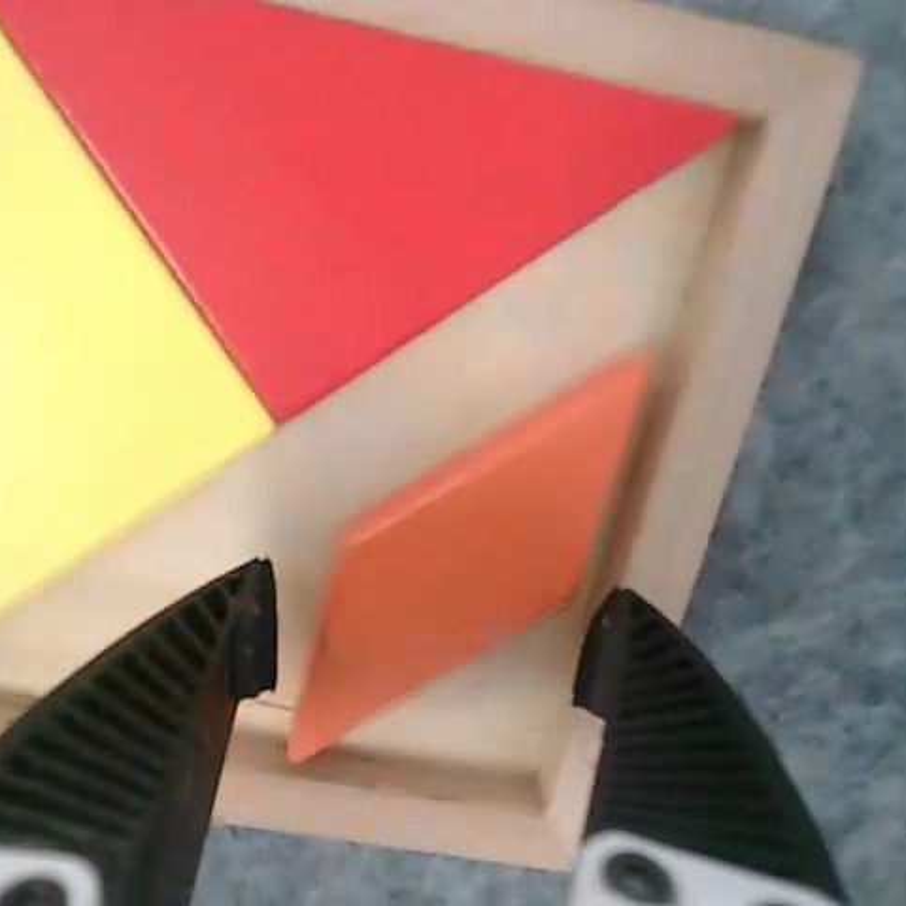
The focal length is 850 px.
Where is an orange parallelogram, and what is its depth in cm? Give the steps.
Location: (474, 548)
Edge pixels: (420, 476), (514, 633)
Size in pixels = sqrt((514 - 420)^2 + (633 - 476)^2) = 183 px
Actual size: about 2.7 cm
Distance from the camera = focal length * actual size / size in pixels = 850 * 2.7 / 183 = 12.5 cm
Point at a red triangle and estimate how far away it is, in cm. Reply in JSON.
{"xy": [333, 172], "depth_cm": 11.0}
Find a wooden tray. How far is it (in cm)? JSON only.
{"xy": [782, 285], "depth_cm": 11.6}
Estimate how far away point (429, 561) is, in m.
0.121
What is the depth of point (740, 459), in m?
0.123
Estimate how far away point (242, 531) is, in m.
0.125
